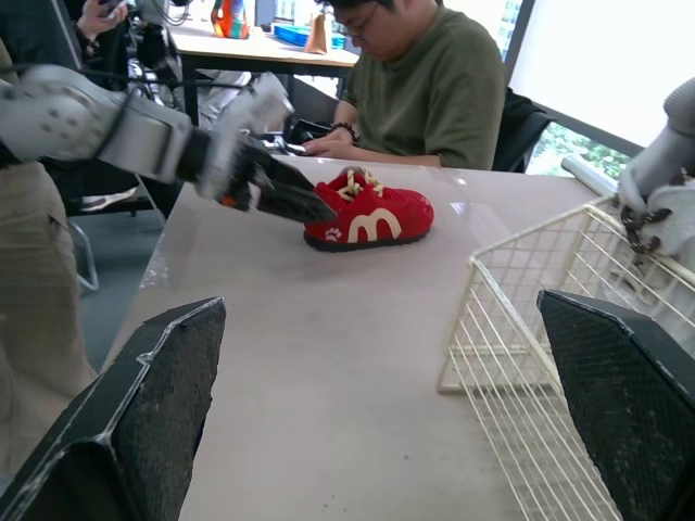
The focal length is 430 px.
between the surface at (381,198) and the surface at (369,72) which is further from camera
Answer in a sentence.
Of the two, the surface at (381,198) and the surface at (369,72), the farther is the surface at (369,72).
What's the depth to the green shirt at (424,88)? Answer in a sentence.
The estimated depth of the green shirt at (424,88) from the camera is 0.880 m.
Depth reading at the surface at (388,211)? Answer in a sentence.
Seen from the camera, the surface at (388,211) lies at a depth of 0.441 m.
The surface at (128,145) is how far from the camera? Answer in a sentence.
The surface at (128,145) appears at a camera distance of 0.334 m.
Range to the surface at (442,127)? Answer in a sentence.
The range from the camera to the surface at (442,127) is 0.854 m.
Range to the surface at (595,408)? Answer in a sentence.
From where the picture was taken, the surface at (595,408) is about 0.079 m away.
